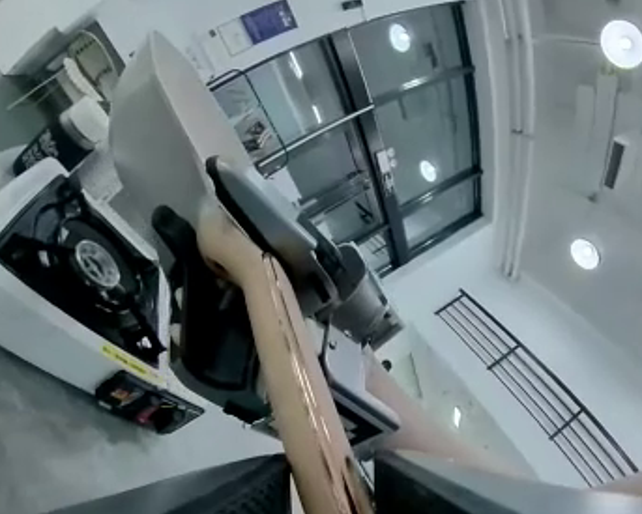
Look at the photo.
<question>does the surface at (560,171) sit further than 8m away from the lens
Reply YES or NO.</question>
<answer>NO.</answer>
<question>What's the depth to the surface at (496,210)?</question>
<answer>4.39m.</answer>
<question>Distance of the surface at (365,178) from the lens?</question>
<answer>3.55m.</answer>
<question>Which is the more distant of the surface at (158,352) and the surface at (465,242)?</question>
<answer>The surface at (465,242).</answer>
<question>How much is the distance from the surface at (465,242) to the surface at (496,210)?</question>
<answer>0.79m.</answer>
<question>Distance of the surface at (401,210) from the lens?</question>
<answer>4.11m.</answer>
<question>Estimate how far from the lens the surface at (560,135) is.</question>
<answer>3.25m.</answer>
